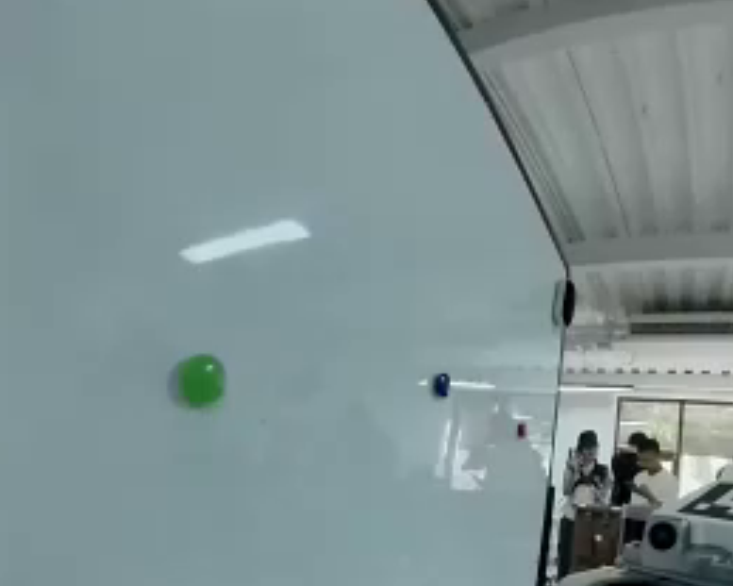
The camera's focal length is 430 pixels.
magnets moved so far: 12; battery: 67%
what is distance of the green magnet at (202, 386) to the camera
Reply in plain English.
Close to 0.27 m.
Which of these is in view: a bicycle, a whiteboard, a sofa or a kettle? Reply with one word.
Whiteboard
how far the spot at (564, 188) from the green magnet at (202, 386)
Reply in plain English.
Estimated: 3.41 m.
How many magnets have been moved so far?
12 magnets
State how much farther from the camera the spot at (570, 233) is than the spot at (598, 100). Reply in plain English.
Just about 1.25 m.
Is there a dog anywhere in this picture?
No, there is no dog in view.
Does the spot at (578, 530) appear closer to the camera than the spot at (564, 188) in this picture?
yes
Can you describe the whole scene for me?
A large, glossy pale panel fills most of the view, with a few small round coloured pieces on it and bright reflections on its surface. To the right, a few people are gathered in the background near a window, beneath a pale ribbed ceiling.
